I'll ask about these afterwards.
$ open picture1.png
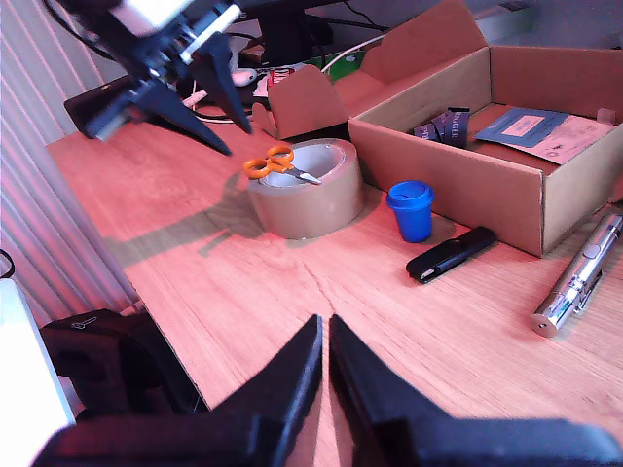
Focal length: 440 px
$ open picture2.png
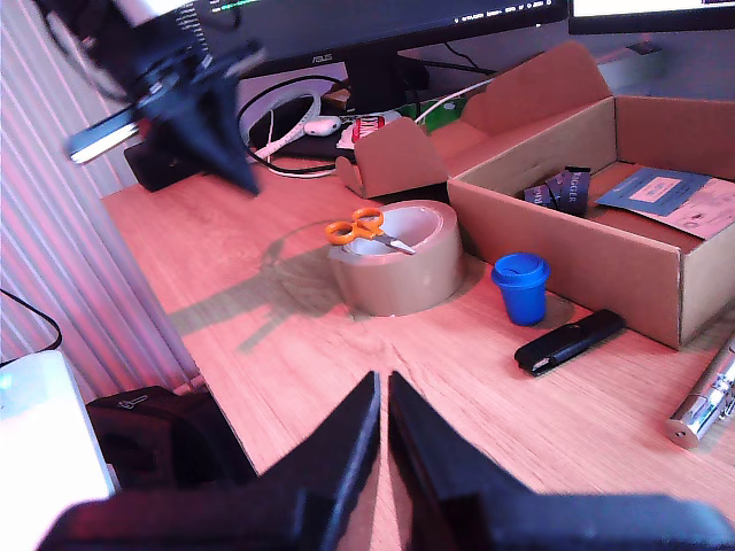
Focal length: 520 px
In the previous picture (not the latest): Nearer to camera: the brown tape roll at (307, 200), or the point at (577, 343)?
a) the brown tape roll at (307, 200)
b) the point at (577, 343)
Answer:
b
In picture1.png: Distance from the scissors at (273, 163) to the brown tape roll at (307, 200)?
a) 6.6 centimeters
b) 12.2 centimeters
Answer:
a
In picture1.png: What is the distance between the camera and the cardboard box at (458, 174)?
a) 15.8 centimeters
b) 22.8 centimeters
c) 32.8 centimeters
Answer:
c
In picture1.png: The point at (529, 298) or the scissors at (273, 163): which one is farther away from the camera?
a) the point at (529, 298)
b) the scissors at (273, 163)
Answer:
b
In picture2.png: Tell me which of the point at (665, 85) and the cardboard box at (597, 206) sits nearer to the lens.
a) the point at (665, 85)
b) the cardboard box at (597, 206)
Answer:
b
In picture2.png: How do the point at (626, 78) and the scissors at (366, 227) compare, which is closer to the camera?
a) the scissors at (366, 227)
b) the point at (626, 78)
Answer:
a
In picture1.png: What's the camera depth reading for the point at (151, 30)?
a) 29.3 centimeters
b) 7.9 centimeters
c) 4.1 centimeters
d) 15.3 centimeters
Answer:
a
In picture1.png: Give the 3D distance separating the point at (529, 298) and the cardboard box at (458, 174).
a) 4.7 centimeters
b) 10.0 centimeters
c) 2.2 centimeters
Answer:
b
